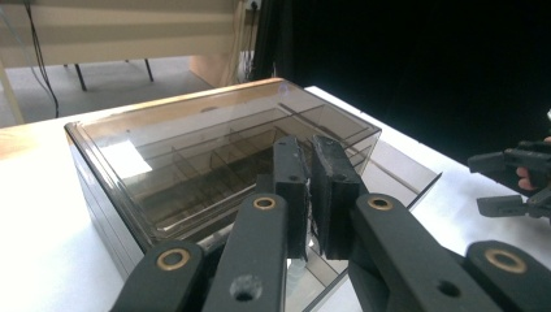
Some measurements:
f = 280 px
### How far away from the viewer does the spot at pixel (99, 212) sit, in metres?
0.196 metres

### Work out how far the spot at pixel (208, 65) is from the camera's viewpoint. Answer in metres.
2.051 metres

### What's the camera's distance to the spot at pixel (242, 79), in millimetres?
1952 millimetres

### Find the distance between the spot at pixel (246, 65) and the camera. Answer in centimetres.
188.7 centimetres

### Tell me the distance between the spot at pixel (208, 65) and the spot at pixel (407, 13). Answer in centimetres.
146.9 centimetres

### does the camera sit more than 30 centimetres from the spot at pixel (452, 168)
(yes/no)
yes

